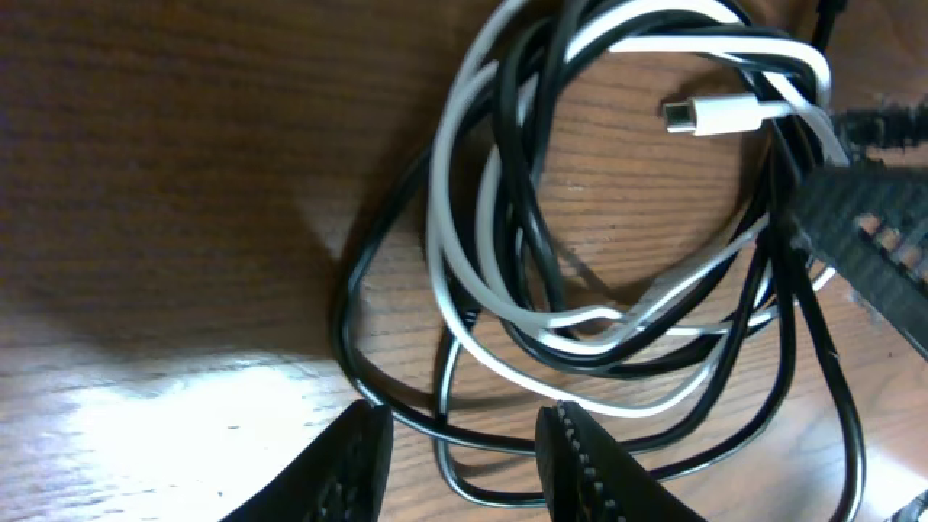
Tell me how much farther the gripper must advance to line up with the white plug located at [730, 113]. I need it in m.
approx. 0.056 metres
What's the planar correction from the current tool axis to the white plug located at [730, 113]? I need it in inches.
2.7 inches right and 2.1 inches up
